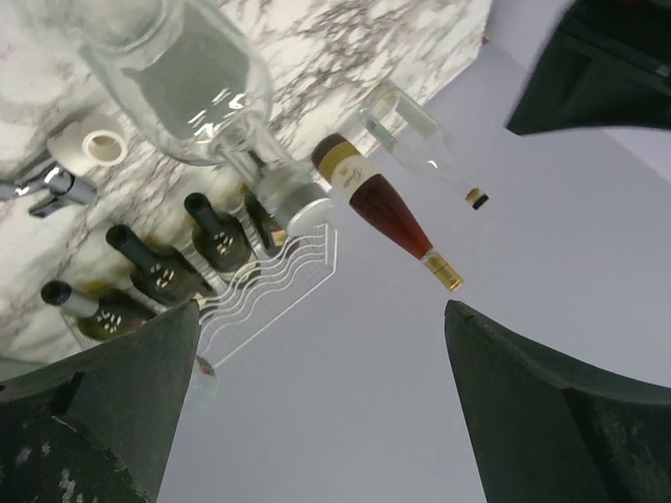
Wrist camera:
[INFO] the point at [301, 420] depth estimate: 77.4 cm.
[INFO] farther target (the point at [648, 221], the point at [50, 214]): The point at [648, 221].
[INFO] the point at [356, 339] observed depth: 79.0 cm.
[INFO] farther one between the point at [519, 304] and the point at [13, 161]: The point at [519, 304].
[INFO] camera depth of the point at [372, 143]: 84.0 cm.
